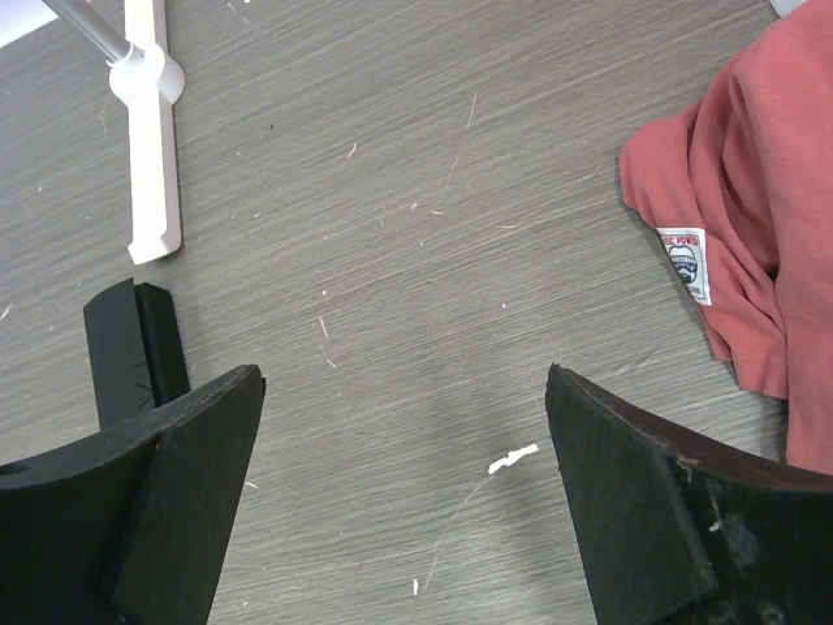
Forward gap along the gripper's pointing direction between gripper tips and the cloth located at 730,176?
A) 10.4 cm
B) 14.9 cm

B) 14.9 cm

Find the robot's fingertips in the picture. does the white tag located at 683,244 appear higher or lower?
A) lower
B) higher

B) higher

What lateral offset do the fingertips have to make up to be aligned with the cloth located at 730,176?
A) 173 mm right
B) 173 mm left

A) 173 mm right

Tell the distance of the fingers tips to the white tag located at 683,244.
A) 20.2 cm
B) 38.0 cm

A) 20.2 cm

